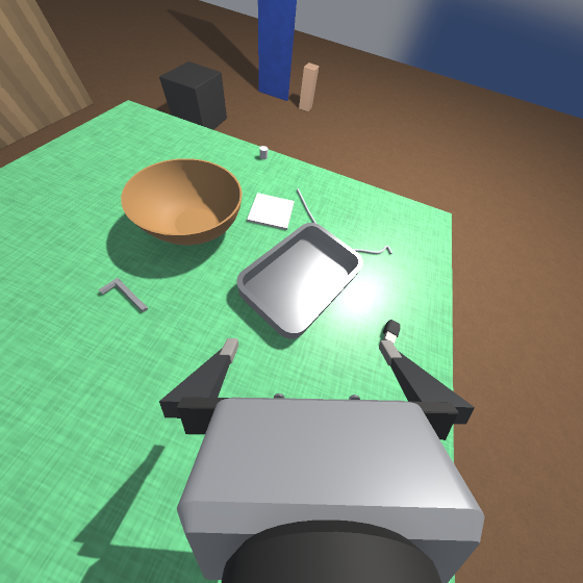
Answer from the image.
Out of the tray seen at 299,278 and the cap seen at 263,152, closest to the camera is the tray.
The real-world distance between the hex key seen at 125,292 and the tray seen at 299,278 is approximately 0.248 meters.
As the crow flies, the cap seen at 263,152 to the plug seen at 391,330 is 0.449 meters.
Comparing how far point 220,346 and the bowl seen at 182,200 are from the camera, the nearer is point 220,346.
